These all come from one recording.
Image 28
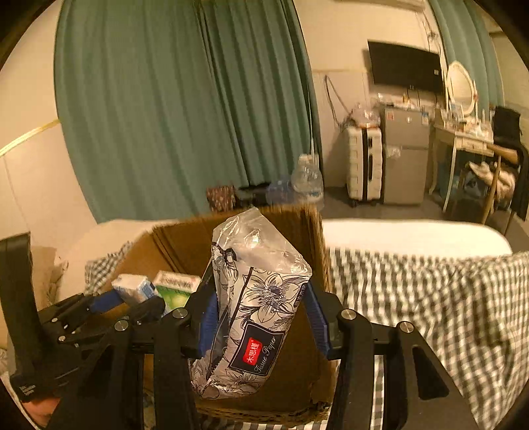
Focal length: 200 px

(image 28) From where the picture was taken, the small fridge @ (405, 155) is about 1.212 meters away.
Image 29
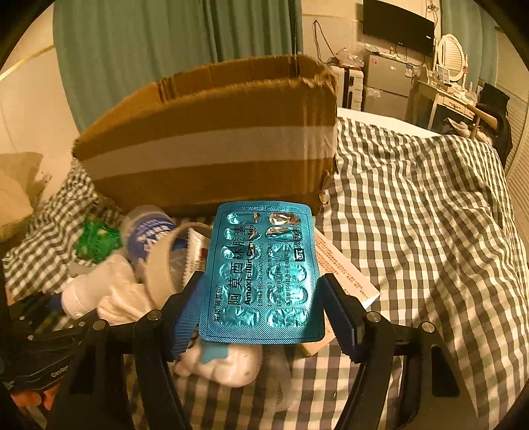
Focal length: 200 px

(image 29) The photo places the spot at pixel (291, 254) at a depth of 0.120 meters.
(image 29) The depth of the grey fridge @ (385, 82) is 1.094 meters.
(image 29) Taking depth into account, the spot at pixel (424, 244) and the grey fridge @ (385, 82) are 1.616 meters apart.
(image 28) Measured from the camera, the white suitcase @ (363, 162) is 1.362 meters away.
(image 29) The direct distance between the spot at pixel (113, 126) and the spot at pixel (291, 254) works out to 0.180 meters.
